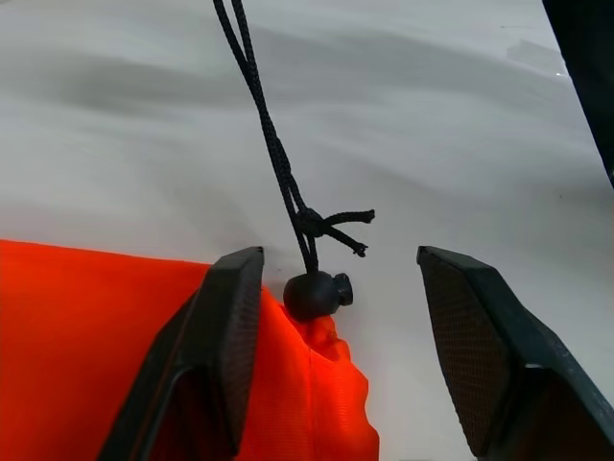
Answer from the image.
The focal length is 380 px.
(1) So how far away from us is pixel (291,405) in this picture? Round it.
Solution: Pixel (291,405) sits about 10 cm away.
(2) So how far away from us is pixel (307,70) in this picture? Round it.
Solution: Pixel (307,70) sits about 24 cm away.
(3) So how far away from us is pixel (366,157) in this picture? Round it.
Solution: Pixel (366,157) sits about 19 cm away.
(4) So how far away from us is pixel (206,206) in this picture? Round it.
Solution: Pixel (206,206) sits about 15 cm away.
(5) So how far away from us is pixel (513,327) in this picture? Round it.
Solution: Pixel (513,327) sits about 6 cm away.
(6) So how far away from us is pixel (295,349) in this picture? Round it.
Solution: Pixel (295,349) sits about 11 cm away.
